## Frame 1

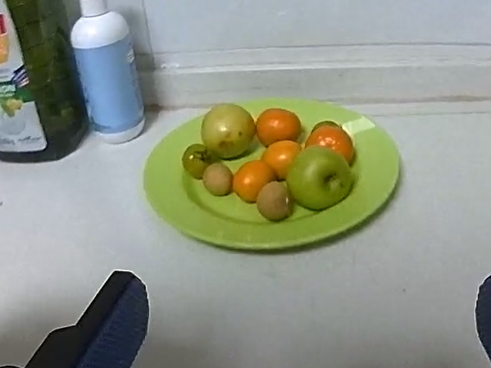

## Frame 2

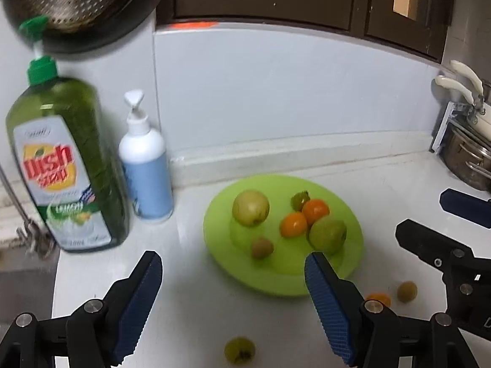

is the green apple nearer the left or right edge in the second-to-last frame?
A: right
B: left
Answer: A
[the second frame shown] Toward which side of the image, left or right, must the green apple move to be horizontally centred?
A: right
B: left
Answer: B
